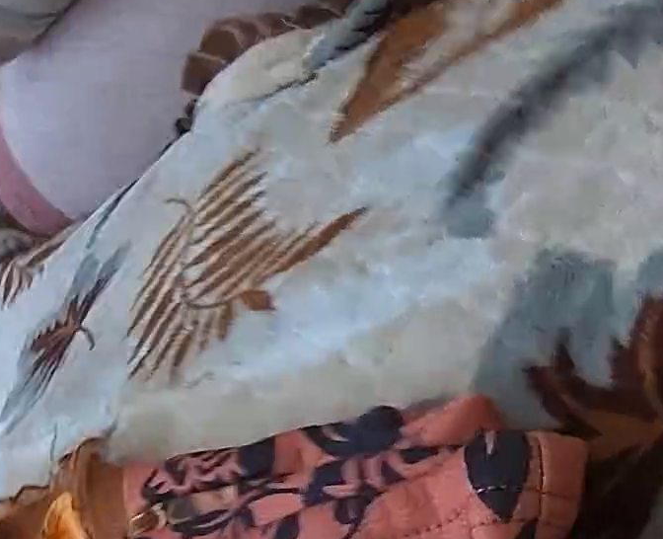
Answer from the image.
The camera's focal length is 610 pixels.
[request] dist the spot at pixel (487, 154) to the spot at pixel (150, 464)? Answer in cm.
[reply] 18.1 centimetres
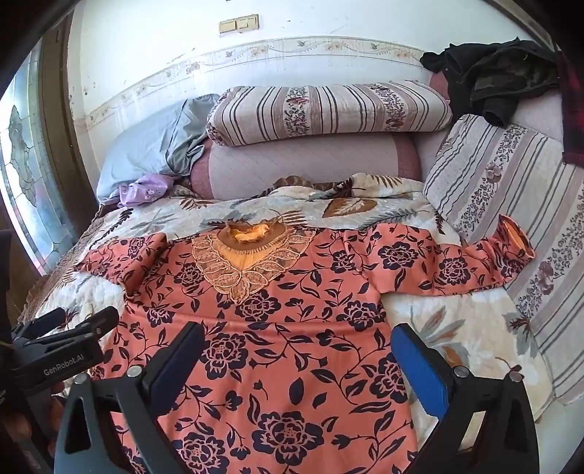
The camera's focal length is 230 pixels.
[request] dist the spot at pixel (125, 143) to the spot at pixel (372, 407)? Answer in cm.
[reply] 124.5 centimetres
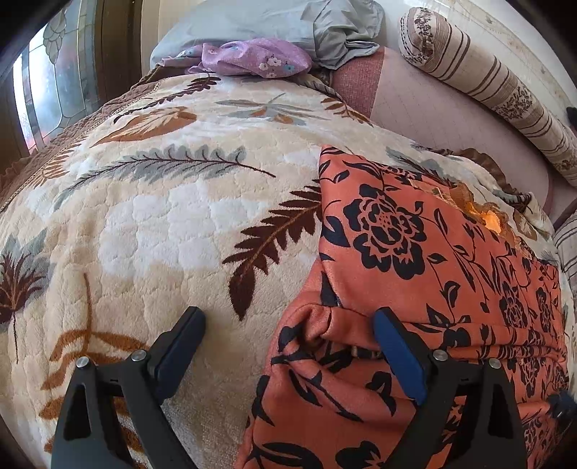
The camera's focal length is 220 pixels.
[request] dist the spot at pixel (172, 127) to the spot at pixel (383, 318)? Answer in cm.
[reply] 31.1 centimetres
